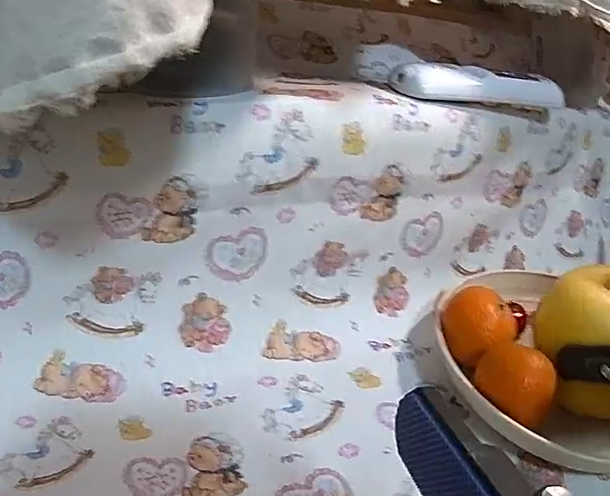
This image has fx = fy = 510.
From where the picture was taken, point column 344, row 102 is about 11.1 in away.
Between point column 228, row 436 and point column 481, row 10, the greater distance from the camera belongs to point column 481, row 10.
From the lens, point column 112, row 318 is about 10.4 in away.
The distance from the camera to point column 194, row 237 is 10.8 in.
